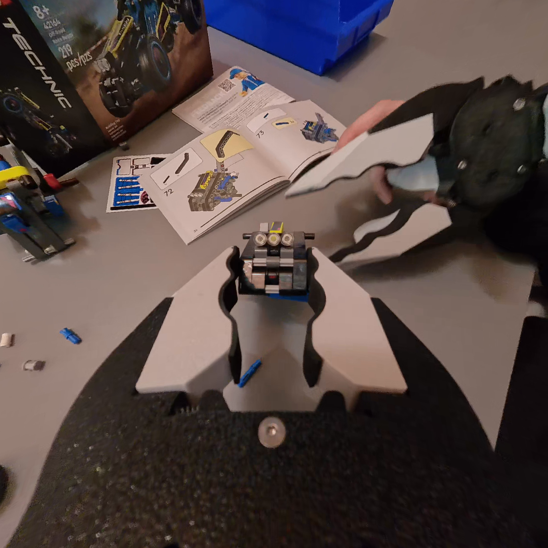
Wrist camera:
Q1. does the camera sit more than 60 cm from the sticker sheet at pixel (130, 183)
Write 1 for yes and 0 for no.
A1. 0

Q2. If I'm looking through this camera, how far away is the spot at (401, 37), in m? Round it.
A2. The depth is 0.44 m.

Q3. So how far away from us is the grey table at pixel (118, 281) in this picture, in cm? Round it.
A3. It's roughly 20 cm from the lens.

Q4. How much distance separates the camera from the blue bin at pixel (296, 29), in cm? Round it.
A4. Estimated at 33 cm.

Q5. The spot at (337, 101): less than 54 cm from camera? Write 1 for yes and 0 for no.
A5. 1

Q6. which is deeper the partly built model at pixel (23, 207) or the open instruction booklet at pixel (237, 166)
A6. The open instruction booklet is the more distant one.

